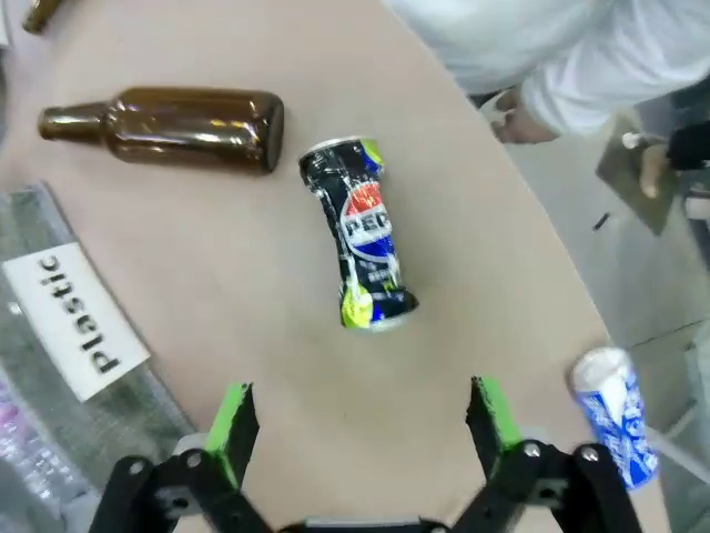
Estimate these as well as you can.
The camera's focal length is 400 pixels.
Q1. What depth would a depth sensor at the camera report for the surface at column 162, row 402?
A1. 10.5 inches

Q2. What depth would a depth sensor at the camera report for the crushed can seen at column 362, row 249?
A2. 9.0 inches

Q3. What depth would a depth sensor at the camera report for the surface at column 71, row 112?
A3. 8.8 inches

